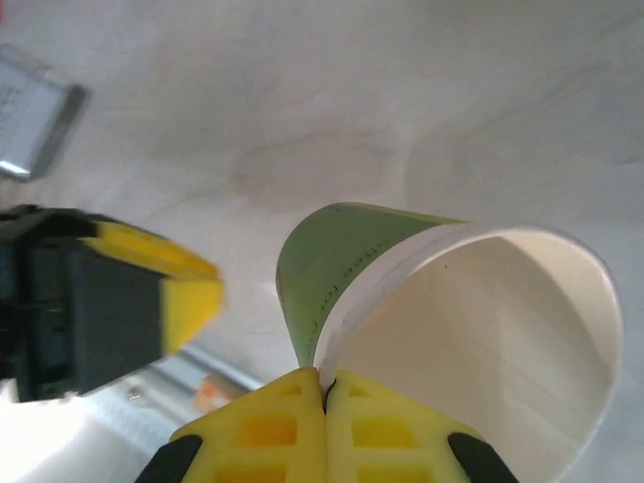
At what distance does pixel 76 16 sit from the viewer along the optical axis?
14.18 inches

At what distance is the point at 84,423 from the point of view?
1.336ft

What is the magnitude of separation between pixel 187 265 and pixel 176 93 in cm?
19.0

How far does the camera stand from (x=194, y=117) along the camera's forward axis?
1.056ft

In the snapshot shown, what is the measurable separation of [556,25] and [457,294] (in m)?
0.182

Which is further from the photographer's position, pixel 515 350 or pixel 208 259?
pixel 208 259

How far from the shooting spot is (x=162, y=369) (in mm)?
360

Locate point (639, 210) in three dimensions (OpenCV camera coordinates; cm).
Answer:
(17.9, -1.8, 21.8)

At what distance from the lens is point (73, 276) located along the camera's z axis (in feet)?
0.471

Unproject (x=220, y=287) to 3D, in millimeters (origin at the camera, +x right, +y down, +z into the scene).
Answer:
(-46, 21, 188)

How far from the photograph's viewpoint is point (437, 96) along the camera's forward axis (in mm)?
252

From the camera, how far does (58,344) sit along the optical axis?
153mm

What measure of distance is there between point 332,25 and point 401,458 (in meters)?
0.283

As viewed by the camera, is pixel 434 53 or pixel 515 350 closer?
pixel 515 350

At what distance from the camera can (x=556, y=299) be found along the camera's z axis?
11.9 centimetres

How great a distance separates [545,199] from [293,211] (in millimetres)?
167

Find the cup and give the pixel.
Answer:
[342,262]

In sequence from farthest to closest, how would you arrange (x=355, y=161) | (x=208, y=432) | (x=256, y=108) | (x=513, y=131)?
(x=256, y=108)
(x=355, y=161)
(x=513, y=131)
(x=208, y=432)
